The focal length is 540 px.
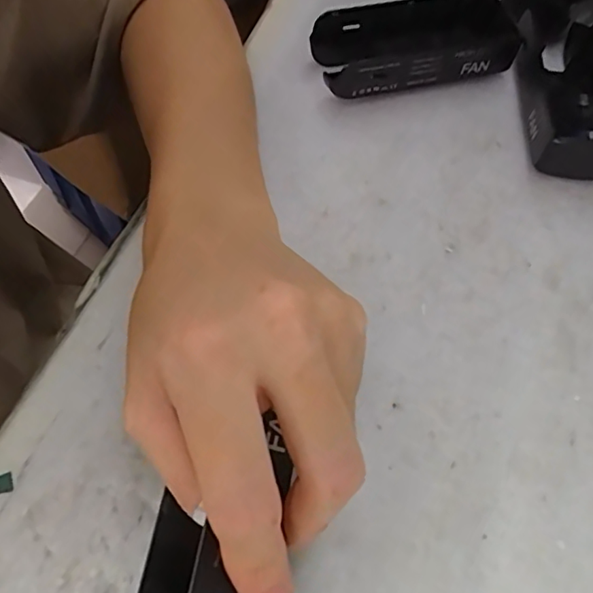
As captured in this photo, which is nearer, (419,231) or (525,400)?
(525,400)

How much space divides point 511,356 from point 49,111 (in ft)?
0.85

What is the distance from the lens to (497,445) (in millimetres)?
197

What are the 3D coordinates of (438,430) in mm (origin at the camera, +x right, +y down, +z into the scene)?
(54, 51, 201)

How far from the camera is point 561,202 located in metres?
0.27

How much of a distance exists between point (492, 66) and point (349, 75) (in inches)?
3.25

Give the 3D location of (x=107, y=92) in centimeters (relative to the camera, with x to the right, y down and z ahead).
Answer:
(-10.4, -11.2, 30.1)

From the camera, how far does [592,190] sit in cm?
26.4

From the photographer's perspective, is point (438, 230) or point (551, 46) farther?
point (551, 46)

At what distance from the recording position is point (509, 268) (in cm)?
24.1

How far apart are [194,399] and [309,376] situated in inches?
1.07

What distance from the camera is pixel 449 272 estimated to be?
0.24 m

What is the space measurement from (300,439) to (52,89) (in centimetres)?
24.1

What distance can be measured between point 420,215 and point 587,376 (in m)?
0.10

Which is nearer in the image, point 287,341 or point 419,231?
point 287,341

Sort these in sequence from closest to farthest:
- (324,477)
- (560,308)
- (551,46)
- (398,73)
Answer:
(324,477)
(560,308)
(398,73)
(551,46)

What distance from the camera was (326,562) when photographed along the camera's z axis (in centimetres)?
17.6

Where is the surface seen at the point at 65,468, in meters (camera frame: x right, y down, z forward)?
(-0.080, 0.060, 0.190)

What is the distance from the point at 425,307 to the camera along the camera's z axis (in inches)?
9.09

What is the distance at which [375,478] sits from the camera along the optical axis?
0.626ft

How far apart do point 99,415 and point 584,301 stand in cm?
20.7

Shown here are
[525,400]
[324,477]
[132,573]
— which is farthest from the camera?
[525,400]

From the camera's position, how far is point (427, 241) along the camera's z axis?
25.0cm
